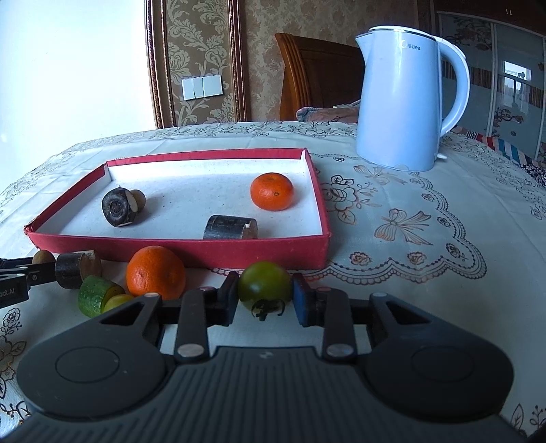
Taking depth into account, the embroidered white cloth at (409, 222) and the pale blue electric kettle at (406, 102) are 8.1 inches apart.
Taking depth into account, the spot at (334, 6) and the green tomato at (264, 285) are 69.5 inches apart.
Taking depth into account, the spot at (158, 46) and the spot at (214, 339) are 40.1 inches apart.
